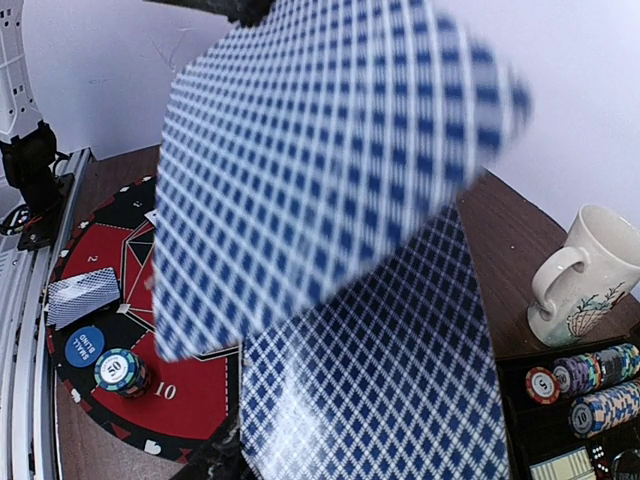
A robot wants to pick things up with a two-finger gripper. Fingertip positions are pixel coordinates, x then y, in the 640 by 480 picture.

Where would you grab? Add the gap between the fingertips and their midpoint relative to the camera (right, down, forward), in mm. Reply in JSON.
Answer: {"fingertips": [[85, 271], [92, 326]], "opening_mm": 89, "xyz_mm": [-265, 67, 314]}

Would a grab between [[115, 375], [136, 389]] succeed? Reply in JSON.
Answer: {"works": false, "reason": "too_narrow"}

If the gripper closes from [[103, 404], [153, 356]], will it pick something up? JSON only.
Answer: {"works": true}

